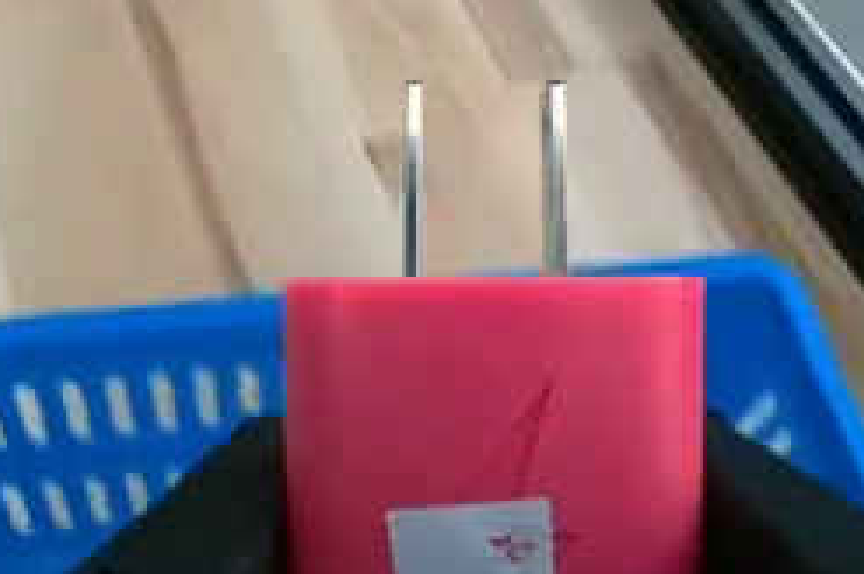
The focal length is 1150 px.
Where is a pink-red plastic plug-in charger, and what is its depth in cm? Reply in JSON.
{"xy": [498, 519], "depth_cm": 8.4}
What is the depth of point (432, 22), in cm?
30.9
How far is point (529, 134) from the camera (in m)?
0.28
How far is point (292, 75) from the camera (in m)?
0.29
